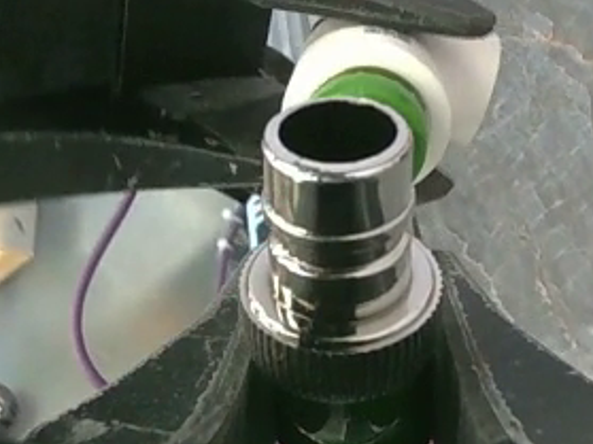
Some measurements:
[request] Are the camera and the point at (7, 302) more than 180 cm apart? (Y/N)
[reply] N
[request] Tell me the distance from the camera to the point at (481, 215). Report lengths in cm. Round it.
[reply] 49 cm
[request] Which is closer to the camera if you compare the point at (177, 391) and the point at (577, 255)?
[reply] the point at (177, 391)
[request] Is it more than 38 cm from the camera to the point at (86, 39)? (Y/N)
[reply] N
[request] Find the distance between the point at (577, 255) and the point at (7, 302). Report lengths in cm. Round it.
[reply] 59 cm
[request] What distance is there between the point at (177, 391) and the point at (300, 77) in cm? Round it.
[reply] 11 cm
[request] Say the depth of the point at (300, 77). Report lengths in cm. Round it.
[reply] 18 cm
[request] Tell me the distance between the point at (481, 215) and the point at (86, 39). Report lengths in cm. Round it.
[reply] 32 cm
